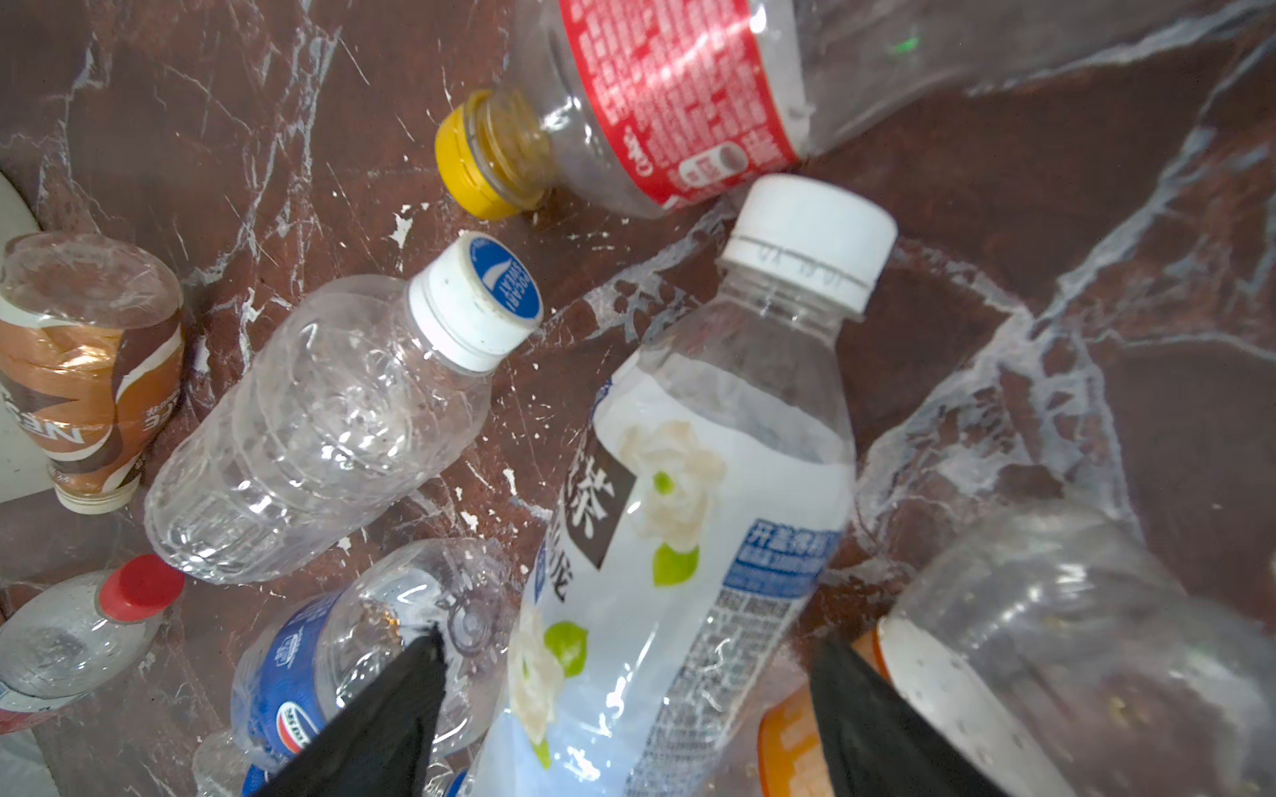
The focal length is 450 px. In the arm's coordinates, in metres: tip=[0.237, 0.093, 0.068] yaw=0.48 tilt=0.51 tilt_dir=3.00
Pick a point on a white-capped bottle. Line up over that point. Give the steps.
White-capped bottle: pixel (356, 408)
Where the gripper would land: (616, 658)
Error right in the picture ≈ -0.082 m
Error up in the picture ≈ 0.043 m
Picture right, in the arm's axes = (cos(yaw), sin(yaw)) = (cos(0.48), sin(0.48)) = (0.887, 0.462)
Picture up, in the arm's axes = (-sin(yaw), cos(yaw)) = (-0.462, 0.887)
Move = error right × picture right + error up × picture up = -0.082 × (0.887, 0.462) + 0.043 × (-0.462, 0.887) = (-0.093, 0.000) m
Goal = tip + move = (0.237, 0.093) + (-0.093, 0.000) = (0.144, 0.093) m
Distance to move = √((-0.093)² + 0.000²) = 0.093 m
Lined up to begin with (within 0.02 m)? 0.093 ≥ 0.02, so no
